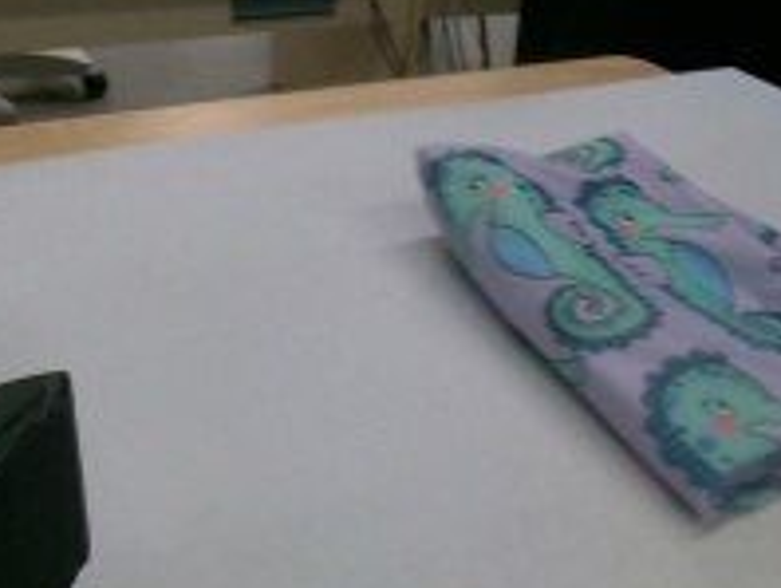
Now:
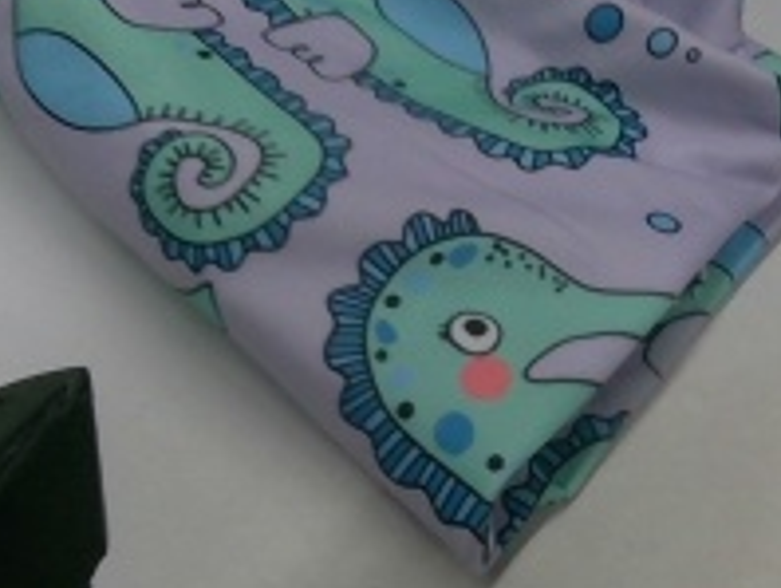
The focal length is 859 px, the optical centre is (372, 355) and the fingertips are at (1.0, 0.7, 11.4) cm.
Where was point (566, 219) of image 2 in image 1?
[773, 372]
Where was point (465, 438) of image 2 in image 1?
[712, 446]
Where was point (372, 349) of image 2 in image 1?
[666, 401]
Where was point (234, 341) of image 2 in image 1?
[578, 390]
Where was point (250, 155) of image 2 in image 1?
[612, 305]
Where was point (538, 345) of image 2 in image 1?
[753, 419]
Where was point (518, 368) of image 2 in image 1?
[742, 426]
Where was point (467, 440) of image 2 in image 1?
[713, 447]
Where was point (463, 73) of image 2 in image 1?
[718, 300]
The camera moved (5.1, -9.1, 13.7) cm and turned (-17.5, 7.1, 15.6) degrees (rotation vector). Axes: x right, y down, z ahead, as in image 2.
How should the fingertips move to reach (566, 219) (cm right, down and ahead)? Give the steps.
Same point in image 1: (773, 372)
Lens distortion: small
Corrected for the turn = (773, 372) rotated by (17.5, -7.1, -15.6) degrees = (624, 14)
Disparity in y = 14 - 219 = -205 px
Pixels from centre = 14 - 355 = -341 px
Depth = (focal length × move down - pixels from centre × move ahead) / disparity = (859 × (-9.1) - (-341) × 13.7) / (-205) = (-7816.9 - (-4671.7)) / (-205) = -3145.2 / (-205) = 15.3 cm
Right of the camera = (x - centre x) × depth / focal length = (566 - 372) × 15.3 / 859 = 3.5 cm
Down from the camera = (y - centre y) × depth / focal length = (219 - 355) × 15.3 / 859 = -2.4 cm
From the fingertips = (right, down, depth) - fingertips = (3.5, -2.4, 15.3) - (1.0, 0.7, 11.4) = (2.5, -3.1, 3.9) cm
Between the fingers? no
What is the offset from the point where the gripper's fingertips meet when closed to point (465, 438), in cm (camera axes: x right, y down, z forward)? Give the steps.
Same point in image 1: (712, 446)
Lens distortion: small
Corrected for the turn = (712, 446) rotated by (17.5, -7.1, -15.6) degrees = (579, 105)
Disparity in y = 105 - 438 = -333 px
Pixels from centre = 105 - 355 = -250 px
Depth = (focal length × move down - pixels from centre × move ahead) / disparity = (859 × (-9.1) - (-250) × 13.7) / (-333) = (-7816.9 - (-3425)) / (-333) = -4391.9 / (-333) = 13.2 cm
Right of the camera = (x - centre x) × depth / focal length = (465 - 372) × 13.2 / 859 = 1.4 cm
Down from the camera = (y - centre y) × depth / focal length = (438 - 355) × 13.2 / 859 = 1.3 cm
From the fingertips = (right, down, depth) - fingertips = (1.4, 1.3, 13.2) - (1.0, 0.7, 11.4) = (0.4, 0.6, 1.8) cm
Between the fingers? no
